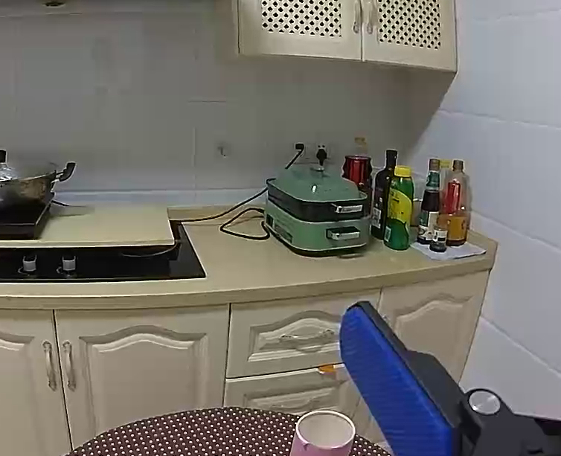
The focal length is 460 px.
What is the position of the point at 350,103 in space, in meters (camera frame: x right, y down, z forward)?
(0.263, -0.429, 1.587)

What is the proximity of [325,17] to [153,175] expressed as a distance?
737mm

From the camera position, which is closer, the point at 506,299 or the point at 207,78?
the point at 506,299

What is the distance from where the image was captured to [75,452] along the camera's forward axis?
58.0cm

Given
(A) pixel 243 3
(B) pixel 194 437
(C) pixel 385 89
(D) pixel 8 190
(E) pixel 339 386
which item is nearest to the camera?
(B) pixel 194 437

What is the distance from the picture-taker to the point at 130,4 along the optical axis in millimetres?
1265

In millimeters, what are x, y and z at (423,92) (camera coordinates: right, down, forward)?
(533, -456, 1543)

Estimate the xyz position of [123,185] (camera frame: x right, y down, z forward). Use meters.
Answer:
(-0.506, -0.136, 1.424)

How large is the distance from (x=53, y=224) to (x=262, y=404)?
0.734 meters

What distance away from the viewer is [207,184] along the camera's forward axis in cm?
150.9

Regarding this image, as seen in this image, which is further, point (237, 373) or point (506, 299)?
point (506, 299)

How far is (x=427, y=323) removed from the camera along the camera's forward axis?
49.77 inches

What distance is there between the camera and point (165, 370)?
3.397 ft

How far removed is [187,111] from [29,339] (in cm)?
86.4

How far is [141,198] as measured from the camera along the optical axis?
1456mm

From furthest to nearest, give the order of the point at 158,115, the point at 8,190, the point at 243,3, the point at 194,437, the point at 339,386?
the point at 158,115 → the point at 339,386 → the point at 243,3 → the point at 8,190 → the point at 194,437

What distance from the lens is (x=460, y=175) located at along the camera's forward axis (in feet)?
4.369

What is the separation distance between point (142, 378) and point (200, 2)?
3.720ft

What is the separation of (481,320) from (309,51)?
3.127 feet

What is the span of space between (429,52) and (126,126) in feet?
3.273

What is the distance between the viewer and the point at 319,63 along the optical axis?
1.513 m

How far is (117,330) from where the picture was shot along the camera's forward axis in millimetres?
965

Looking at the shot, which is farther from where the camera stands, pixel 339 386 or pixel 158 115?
pixel 158 115
